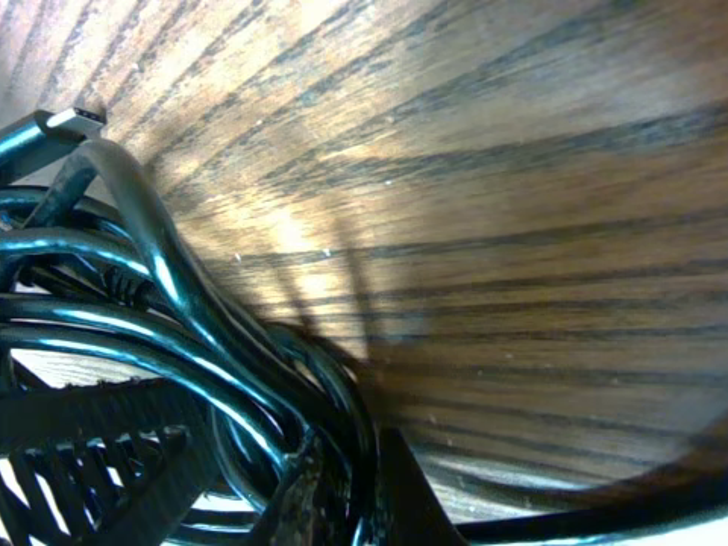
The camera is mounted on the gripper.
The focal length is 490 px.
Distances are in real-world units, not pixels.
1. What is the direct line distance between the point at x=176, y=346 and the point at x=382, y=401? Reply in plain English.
distance from the point at x=176, y=346 to the point at x=382, y=401 is roughly 4.0 centimeters
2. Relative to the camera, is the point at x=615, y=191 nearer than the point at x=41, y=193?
yes
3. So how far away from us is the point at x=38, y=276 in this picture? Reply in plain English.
The camera is separated from the point at x=38, y=276 by 10.2 centimeters.
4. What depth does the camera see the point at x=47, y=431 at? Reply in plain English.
As far as I can tell, the point at x=47, y=431 is 9.3 centimeters from the camera.
